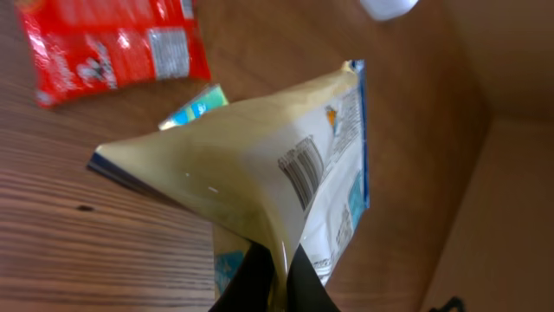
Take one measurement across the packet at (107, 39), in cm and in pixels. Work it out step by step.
Actual span ≈ 12.3 cm
Edge pixels: (33, 53), (197, 24)
Span in pixels = √((197 - 33)² + (53 - 24)²) = 167 px
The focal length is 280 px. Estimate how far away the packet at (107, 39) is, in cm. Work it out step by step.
Depth = focal length · actual span / span in pixels = 280 · 12.3 / 167 = 20.6 cm
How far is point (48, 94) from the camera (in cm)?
20.3
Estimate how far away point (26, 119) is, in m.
0.219
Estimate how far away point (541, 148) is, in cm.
79.2
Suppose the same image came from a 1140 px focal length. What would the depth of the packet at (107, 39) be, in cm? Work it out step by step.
Depth = focal length · actual span / span in pixels = 1140 · 12.3 / 167 = 84.0 cm
